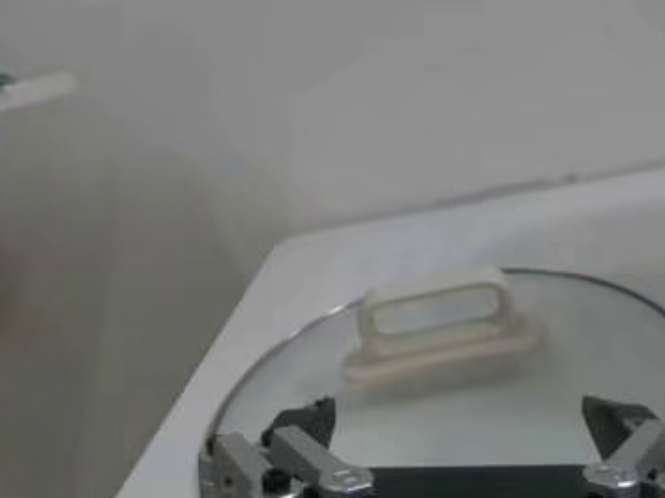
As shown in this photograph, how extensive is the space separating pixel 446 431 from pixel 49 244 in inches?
22.36

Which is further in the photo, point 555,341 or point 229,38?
point 229,38

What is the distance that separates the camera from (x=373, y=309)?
32.8 cm

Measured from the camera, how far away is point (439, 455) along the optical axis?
0.981 ft

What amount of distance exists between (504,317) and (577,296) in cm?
10.6

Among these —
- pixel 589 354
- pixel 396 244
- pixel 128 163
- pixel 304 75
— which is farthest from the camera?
pixel 128 163

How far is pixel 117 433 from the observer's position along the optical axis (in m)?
0.825

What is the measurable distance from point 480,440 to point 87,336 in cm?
59.5

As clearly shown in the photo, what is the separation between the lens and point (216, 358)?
458 mm

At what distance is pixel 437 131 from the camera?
629 millimetres

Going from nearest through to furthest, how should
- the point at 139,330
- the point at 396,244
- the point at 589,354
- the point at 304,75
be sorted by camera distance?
the point at 589,354 → the point at 396,244 → the point at 304,75 → the point at 139,330

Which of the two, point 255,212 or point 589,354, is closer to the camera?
point 589,354

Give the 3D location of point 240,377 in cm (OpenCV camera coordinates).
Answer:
(-6.0, 8.6, 42.5)

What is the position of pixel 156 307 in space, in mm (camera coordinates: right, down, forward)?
(-200, 69, 749)

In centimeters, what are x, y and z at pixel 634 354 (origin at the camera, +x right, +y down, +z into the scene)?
(17.2, 6.0, 32.8)

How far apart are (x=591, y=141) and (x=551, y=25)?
12.4 cm

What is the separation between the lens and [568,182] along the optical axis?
0.623 metres

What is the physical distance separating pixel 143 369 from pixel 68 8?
0.404 m

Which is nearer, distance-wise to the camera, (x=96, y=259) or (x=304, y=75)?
(x=304, y=75)

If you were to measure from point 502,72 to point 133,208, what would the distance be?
0.417m

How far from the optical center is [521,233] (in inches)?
20.93

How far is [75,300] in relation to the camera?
0.757 metres

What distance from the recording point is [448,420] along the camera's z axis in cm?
32.1
